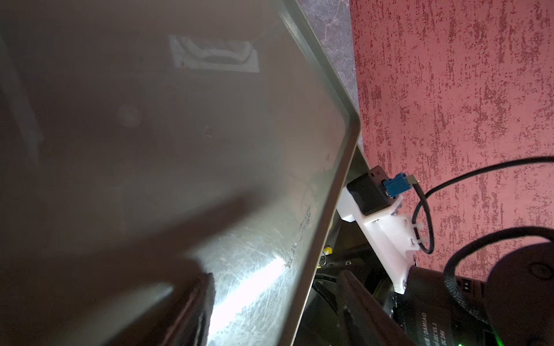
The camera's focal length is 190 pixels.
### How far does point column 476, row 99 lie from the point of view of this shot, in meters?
~0.47 m.

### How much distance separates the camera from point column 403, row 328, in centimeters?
~15 cm.

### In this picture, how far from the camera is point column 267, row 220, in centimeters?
~12 cm.

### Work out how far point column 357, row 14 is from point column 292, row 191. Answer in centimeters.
~72 cm.

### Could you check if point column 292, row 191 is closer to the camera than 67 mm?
No.

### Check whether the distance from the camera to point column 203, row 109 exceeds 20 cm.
No.

